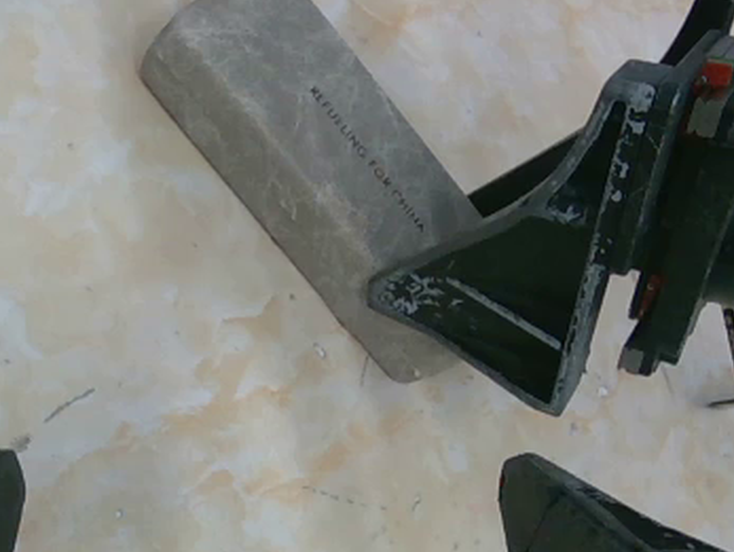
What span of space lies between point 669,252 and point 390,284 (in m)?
0.087

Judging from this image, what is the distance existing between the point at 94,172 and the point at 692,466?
1.093 ft

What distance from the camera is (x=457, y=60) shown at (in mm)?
433

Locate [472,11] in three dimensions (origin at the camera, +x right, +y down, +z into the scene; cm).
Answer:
(5.3, -13.6, 45.7)

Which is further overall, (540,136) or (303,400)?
(540,136)

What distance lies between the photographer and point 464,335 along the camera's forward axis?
0.915 ft

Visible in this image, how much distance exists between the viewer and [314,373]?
30.5 cm

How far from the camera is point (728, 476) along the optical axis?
0.457 meters

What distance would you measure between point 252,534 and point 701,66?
0.187 m

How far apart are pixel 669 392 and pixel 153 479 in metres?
0.298

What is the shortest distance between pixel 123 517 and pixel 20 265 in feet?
0.278

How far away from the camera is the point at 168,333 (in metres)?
0.272

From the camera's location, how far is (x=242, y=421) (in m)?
0.278

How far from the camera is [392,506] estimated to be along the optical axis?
0.306m

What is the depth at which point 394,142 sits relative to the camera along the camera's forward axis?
325mm

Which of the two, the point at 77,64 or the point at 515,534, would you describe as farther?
the point at 77,64

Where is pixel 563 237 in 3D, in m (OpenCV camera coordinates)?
(0.055, -0.010, 0.245)

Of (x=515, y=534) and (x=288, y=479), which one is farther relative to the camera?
(x=288, y=479)

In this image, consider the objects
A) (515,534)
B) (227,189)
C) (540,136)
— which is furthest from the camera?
(540,136)

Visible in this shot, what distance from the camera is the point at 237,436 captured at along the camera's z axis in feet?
0.902

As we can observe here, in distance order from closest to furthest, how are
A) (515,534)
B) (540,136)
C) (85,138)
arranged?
(515,534) < (85,138) < (540,136)

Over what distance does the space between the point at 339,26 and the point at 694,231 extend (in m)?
0.204

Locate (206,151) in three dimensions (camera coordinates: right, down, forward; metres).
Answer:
(-0.059, -0.045, 0.305)
